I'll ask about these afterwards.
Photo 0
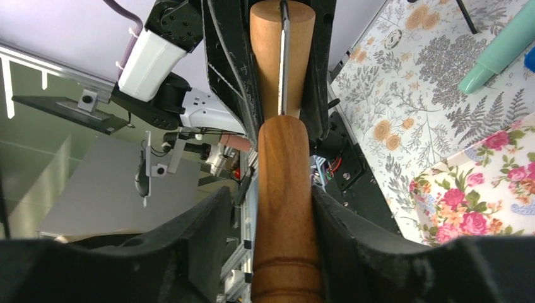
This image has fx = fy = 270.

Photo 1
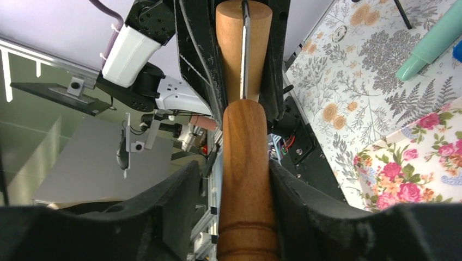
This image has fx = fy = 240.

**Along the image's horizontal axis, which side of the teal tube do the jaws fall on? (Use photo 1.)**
Left.

